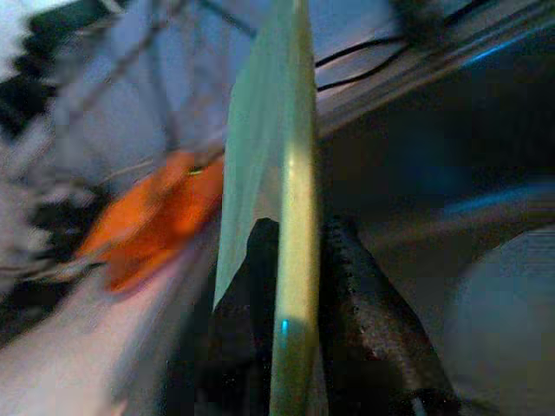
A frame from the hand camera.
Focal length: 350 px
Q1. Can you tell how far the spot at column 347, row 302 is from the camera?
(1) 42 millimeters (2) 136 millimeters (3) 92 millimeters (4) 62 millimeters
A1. (4)

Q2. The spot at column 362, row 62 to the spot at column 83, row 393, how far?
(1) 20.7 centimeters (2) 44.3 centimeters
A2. (2)

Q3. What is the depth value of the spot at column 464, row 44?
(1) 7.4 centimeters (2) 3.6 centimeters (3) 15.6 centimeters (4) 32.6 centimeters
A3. (4)

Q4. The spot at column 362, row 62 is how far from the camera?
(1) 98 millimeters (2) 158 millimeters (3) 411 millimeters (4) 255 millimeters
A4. (3)

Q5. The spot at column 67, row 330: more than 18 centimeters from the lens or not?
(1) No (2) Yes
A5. (2)

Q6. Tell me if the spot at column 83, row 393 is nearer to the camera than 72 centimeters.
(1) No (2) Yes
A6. (2)

